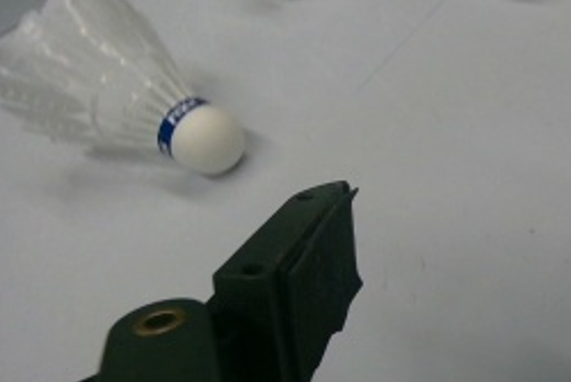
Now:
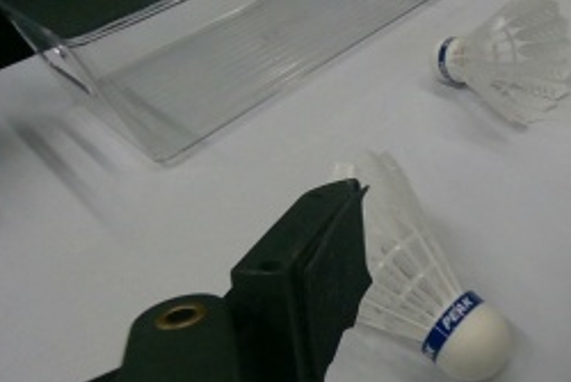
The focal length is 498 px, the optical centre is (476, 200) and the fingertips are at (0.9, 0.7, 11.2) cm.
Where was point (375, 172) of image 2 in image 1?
[98, 5]
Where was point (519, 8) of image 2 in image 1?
out of view
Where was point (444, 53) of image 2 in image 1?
out of view
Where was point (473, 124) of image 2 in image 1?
[254, 1]
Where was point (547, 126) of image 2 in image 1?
out of view
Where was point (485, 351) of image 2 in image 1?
[216, 146]
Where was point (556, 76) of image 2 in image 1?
out of view
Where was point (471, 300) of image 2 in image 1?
[197, 102]
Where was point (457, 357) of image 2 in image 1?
[189, 150]
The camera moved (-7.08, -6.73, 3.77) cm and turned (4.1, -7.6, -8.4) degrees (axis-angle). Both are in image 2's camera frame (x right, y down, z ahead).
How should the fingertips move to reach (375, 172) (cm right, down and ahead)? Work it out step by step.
Same point in image 1: (98, 5)
Lens distortion: small
With the camera's turn undone = (98, 5) rotated by (-4.1, 7.6, 8.4) degrees = (227, 16)
Disparity in y = 16 - 172 = -156 px
Pixels from centre = 16 - 200 = -184 px
Depth = (focal length · move down - pixels from centre · move ahead) / disparity = (498 · (-6.73) - (-184) · 3.77) / (-156) = (-3351.54 - (-693.68)) / (-156) = -2657.86 / (-156) = 17.0 cm
Right of the camera = (x - centre x) · depth / focal length = (375 - 476) · 17.0 / 498 = -3.4 cm
Down from the camera = (y - centre y) · depth / focal length = (172 - 200) · 17.0 / 498 = -1.0 cm
From the fingertips = (right, down, depth) - fingertips = (-3.4, -1.0, 17.0) - (0.9, 0.7, 11.2) = (-4.3, -1.7, 5.8) cm
Between the fingers? no
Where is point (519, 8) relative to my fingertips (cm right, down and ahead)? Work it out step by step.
Same point in image 1: out of view, so can't triangulate
Depth by eye ≈ 24.0 cm
Right of the camera = (x - centre x) · depth / focal length = (519 - 476) · 24.0 / 498 = 2.1 cm
Down from the camera = (y - centre y) · depth / focal length = (8 - 200) · 24.0 / 498 = -9.3 cm
From the fingertips = (right, down, depth) - fingertips = (2.1, -9.3, 24.0) - (0.9, 0.7, 11.2) = (1.2, -10.0, 12.8) cm
Between the fingers? no
